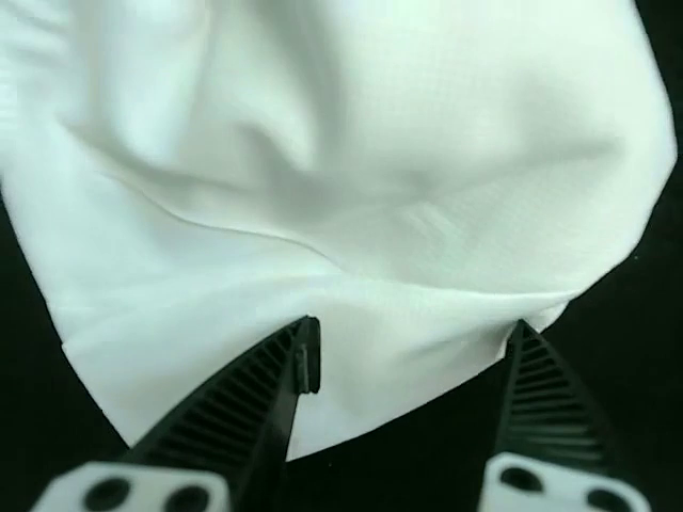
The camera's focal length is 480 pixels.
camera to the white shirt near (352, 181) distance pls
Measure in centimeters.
12.6 cm

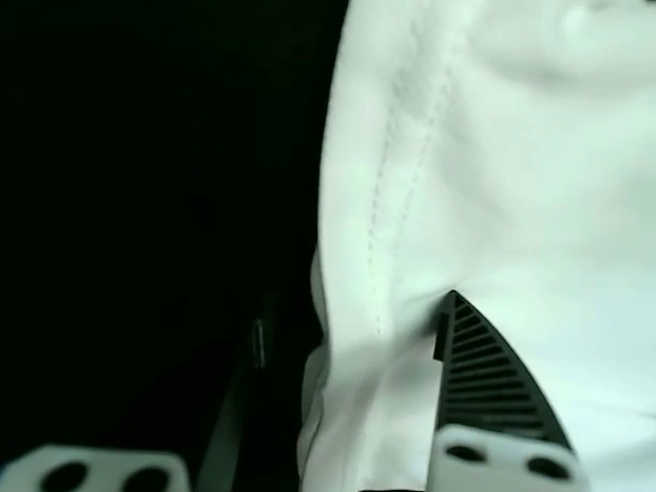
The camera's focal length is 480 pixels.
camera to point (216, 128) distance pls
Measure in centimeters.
11.6 cm

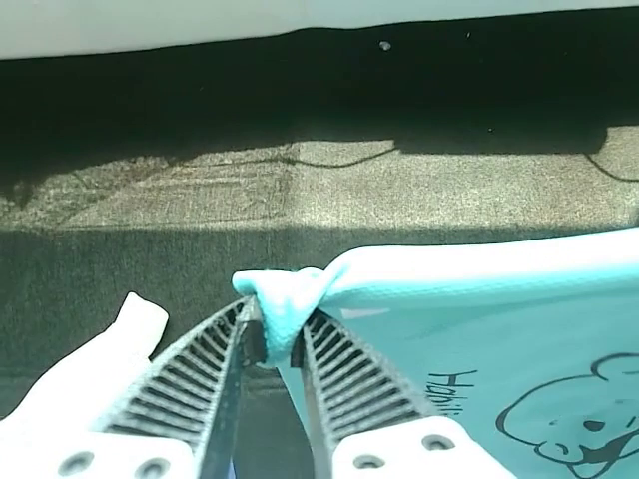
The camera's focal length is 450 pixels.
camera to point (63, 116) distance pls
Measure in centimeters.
42.2 cm

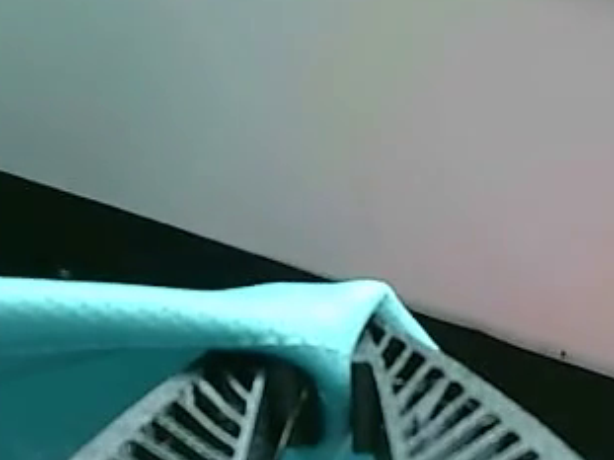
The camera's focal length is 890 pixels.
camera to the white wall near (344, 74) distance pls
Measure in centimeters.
38.2 cm

